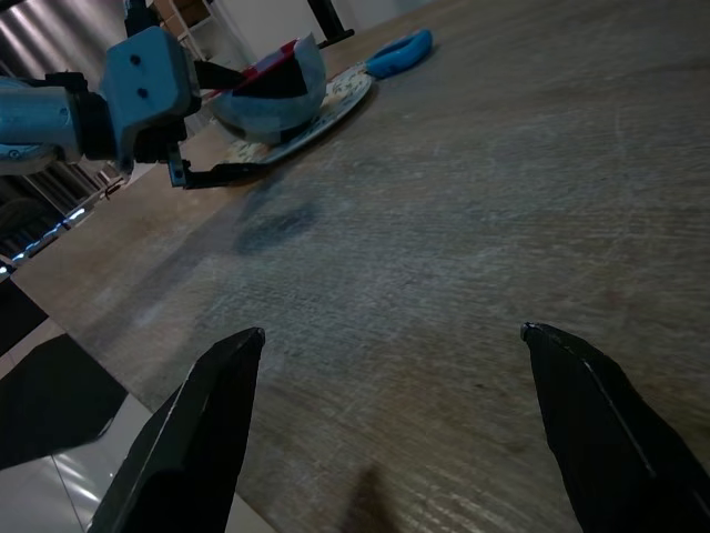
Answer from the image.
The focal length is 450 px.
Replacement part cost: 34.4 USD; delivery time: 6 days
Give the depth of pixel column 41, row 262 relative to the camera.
approx. 22.7 inches

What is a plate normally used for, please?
A plate is normally used for serving or holding food.

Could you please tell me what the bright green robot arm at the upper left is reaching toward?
The arm is blue, not green; it's reaching toward a bowl.

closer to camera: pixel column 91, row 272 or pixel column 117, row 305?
pixel column 117, row 305

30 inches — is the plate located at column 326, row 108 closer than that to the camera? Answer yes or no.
yes

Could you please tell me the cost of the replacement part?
34.4 USD

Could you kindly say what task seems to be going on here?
Handling tableware with a robot arm.

